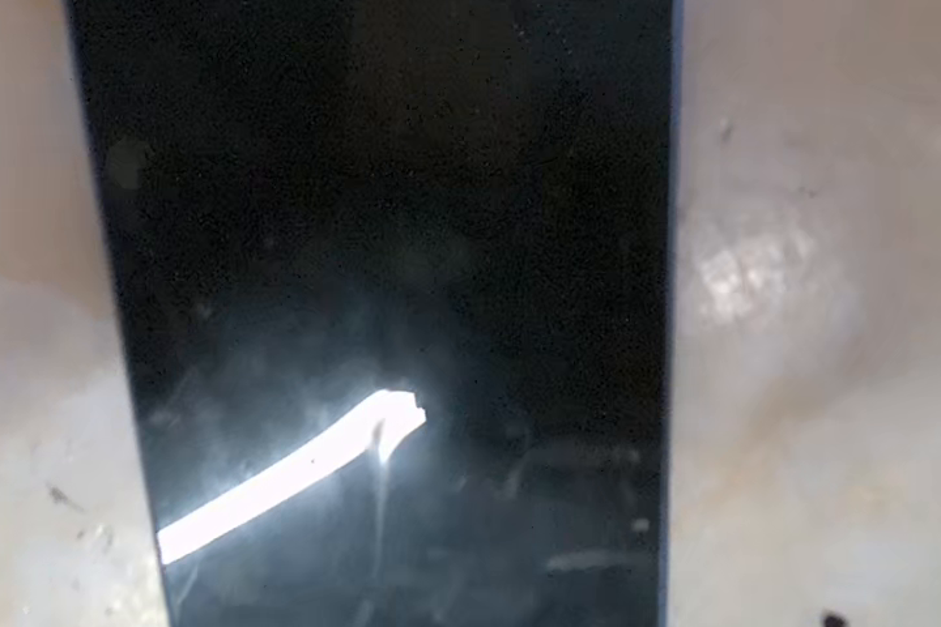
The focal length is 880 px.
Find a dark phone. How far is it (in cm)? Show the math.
Location: (373, 297)
Edges: (124, 352), (672, 296)
Span in pixels = √((672 - 124)² + (352 - 296)²) = 551 px
Actual span ≈ 7.1 cm
Distance = focal length · actual span / span in pixels = 880 · 7.1 / 551 = 11.3 cm
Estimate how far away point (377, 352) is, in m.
0.116
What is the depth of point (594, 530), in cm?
12.1
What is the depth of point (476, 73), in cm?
10.5
